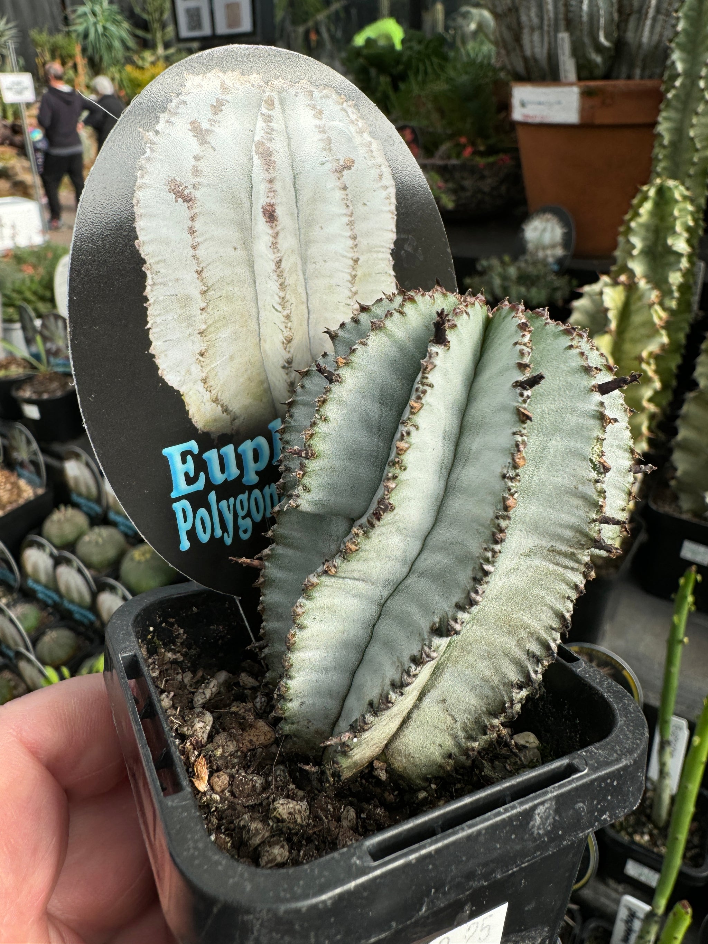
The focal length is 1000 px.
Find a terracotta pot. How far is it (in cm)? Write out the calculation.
Location: (589, 154)
Edges: (576, 254), (602, 80)
Apparent size = √((602 - 576)² + (254 - 80)²) = 176 px
Real size ≈ 15.6 cm
Depth = focal length · real size / apparent size = 1000 · 15.6 / 176 = 88.6 cm
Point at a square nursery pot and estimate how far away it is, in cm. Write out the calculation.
Location: (51, 416)
Edges: (12, 395), (82, 428)
Apparent size = √((82 - 12)² + (428 - 395)²) = 77 px
Real size ≈ 6.9 cm
Depth = focal length · real size / apparent size = 1000 · 6.9 / 77 = 89.6 cm
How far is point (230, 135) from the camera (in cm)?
33.5
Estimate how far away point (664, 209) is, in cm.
71.1
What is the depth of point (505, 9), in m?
0.877
